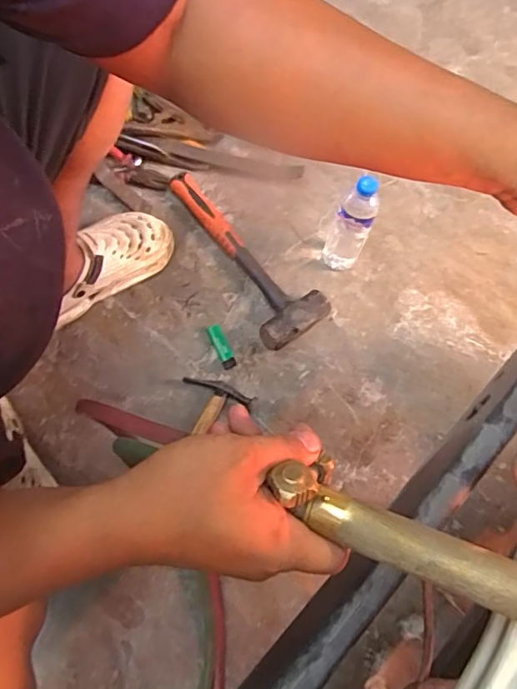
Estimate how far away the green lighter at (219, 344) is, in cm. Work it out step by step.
Opposite edges: (210, 325), (232, 368)
Real size across the view ≈ 8.2 cm
Size in pixels = √((232 − 210)² + (368 − 325)²) = 48 px
Focal length ≈ 530 px
Depth = focal length × real size / size in pixels = 530 × 8.2 / 48 = 90.5 cm
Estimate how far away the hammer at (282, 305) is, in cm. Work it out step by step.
Opposite edges: (181, 173), (286, 345)
Real size across the view ≈ 36.7 cm
Size in pixels = √((286 − 181)² + (345 − 173)²) = 202 px
Depth = focal length × real size / size in pixels = 530 × 36.7 / 202 = 96.3 cm
